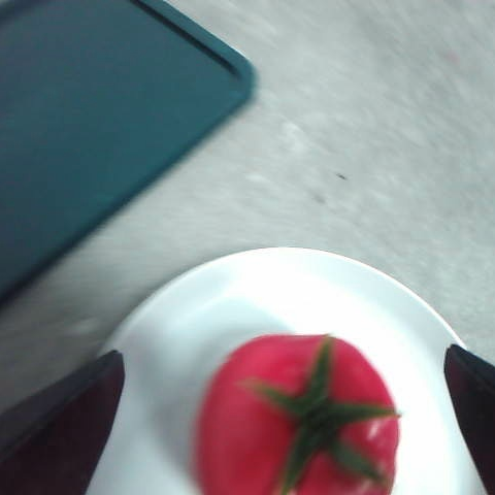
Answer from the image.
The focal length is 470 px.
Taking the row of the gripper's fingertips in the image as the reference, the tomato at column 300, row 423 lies below it.
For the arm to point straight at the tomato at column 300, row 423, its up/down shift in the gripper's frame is 4 cm down.
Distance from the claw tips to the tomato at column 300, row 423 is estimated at 4 cm.
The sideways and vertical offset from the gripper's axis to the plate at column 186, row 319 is 5 cm to the left and 4 cm down.
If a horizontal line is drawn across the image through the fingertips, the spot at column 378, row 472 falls below it.
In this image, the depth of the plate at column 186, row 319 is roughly 23 cm.
